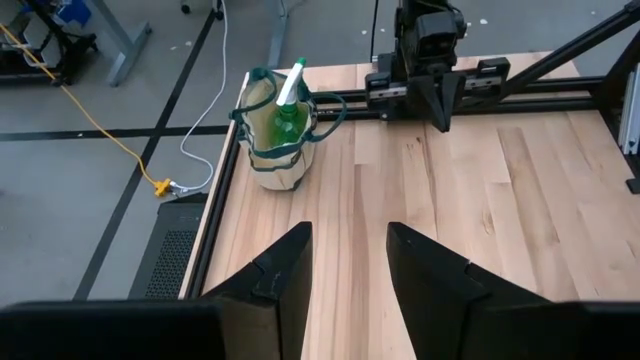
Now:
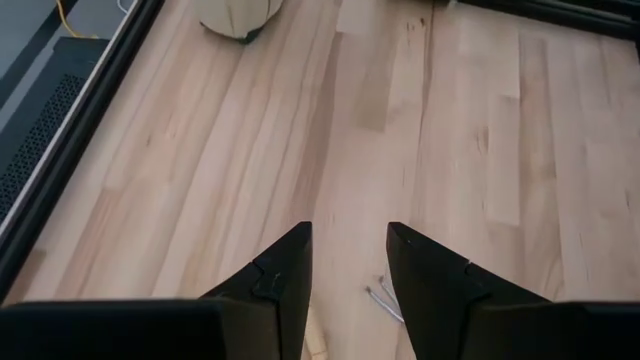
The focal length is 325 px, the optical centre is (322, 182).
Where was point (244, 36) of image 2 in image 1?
[292, 186]
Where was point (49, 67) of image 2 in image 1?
[156, 228]
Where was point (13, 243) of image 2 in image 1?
out of view
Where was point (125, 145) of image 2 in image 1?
hidden
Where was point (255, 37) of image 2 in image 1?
[299, 184]
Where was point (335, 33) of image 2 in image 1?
[354, 166]
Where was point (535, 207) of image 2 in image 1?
[547, 271]
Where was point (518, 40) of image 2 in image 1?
[498, 134]
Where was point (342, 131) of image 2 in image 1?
[376, 242]
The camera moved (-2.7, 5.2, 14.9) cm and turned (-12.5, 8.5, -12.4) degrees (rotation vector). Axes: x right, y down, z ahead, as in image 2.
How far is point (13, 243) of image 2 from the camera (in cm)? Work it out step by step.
In image 1: out of view, so can't triangulate
Depth by eye ≈ 31.7 cm
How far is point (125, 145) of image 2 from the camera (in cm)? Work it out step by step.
In image 1: hidden, so can't triangulate
Depth by eye ≈ 37.9 cm
